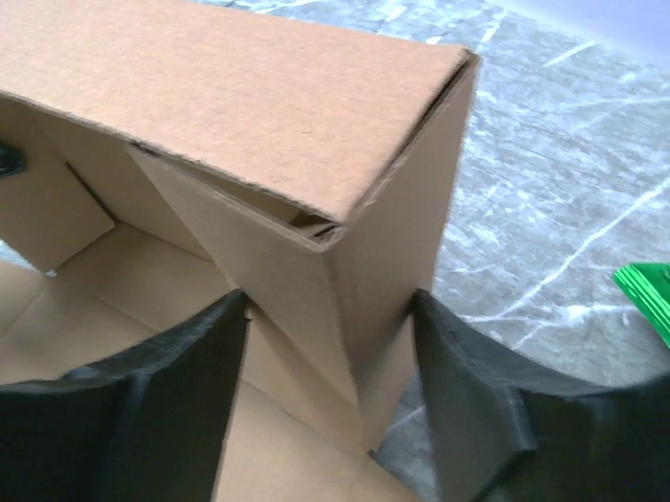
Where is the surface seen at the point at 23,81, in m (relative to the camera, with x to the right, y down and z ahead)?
(-0.088, -0.046, 0.112)

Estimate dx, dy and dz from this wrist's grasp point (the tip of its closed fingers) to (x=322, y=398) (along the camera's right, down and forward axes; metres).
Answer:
(-0.003, 0.044, 0.021)

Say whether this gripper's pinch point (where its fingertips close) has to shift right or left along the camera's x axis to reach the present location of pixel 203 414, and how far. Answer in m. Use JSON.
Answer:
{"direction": "left", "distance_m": 0.030}

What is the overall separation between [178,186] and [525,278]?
24.4cm

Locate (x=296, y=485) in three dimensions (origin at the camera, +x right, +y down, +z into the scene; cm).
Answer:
(-2.5, 13.1, 22.6)

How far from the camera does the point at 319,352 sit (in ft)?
0.41

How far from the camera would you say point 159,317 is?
279mm

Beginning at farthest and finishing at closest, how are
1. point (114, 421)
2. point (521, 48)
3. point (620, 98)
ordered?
1. point (521, 48)
2. point (620, 98)
3. point (114, 421)

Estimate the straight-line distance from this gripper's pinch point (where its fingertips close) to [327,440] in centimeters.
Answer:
12.6

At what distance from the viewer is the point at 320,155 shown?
84 millimetres

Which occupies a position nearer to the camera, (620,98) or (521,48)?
(620,98)

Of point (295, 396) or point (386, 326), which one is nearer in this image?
point (386, 326)

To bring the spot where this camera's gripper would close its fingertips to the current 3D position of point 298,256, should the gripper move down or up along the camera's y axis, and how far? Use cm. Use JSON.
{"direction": "up", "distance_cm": 1.7}

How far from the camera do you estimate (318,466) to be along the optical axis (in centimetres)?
23.0

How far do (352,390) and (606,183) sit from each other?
0.932ft

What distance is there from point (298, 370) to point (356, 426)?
0.121 feet

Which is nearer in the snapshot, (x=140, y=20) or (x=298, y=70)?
(x=298, y=70)

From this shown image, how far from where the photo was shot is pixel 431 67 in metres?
0.10

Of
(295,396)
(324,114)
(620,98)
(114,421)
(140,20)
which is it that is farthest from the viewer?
(620,98)

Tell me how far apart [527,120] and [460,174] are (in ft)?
0.28

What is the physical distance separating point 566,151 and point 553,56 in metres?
0.12

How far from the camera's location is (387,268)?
0.11m

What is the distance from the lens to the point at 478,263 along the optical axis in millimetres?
287

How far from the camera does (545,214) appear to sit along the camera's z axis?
11.92 inches

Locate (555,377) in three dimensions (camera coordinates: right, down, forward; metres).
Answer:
(0.039, 0.023, 0.074)

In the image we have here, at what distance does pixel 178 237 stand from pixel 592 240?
0.29 meters

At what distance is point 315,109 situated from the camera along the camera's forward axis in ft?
0.30
